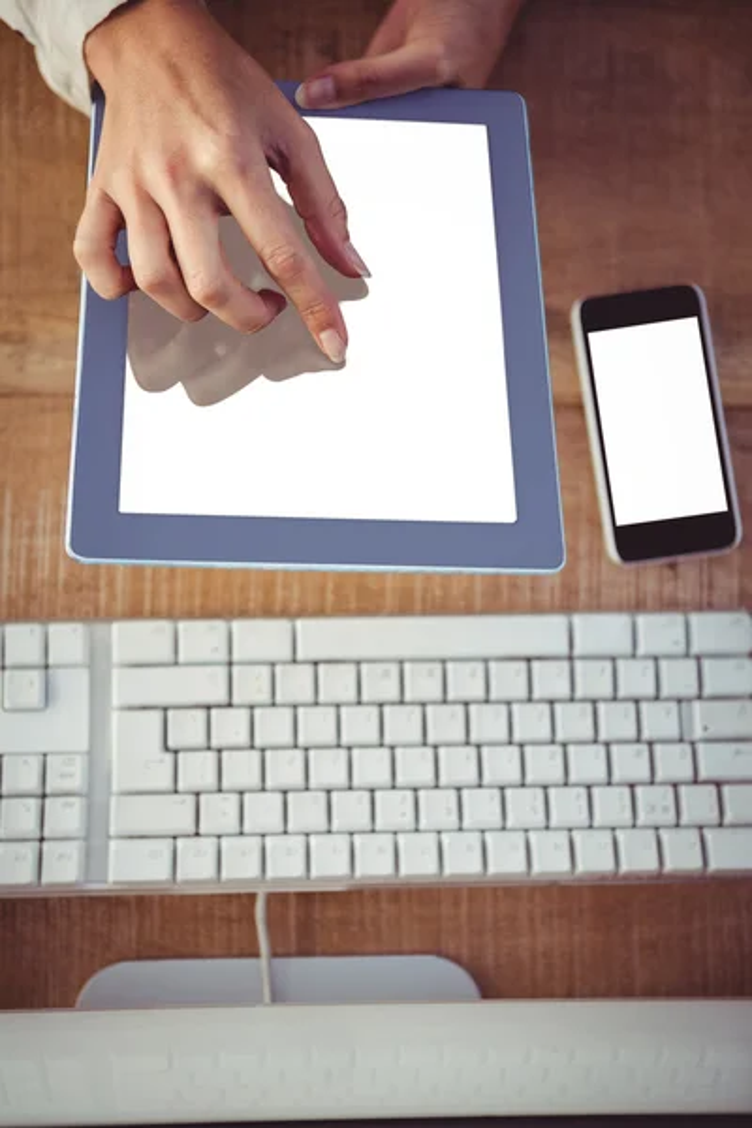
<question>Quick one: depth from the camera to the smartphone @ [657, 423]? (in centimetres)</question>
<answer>Depth: 68.5 centimetres.</answer>
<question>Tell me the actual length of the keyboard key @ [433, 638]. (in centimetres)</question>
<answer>About 10.9 centimetres, I think.</answer>
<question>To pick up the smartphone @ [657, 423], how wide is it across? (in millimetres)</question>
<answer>It's about 56 millimetres across.</answer>
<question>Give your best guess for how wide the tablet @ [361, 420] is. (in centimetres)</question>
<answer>21.6 centimetres, roughly.</answer>
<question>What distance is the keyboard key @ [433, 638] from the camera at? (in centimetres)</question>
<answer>Around 65.3 centimetres.</answer>
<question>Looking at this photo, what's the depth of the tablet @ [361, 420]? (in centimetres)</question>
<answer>Roughly 62.4 centimetres from the viewpoint.</answer>
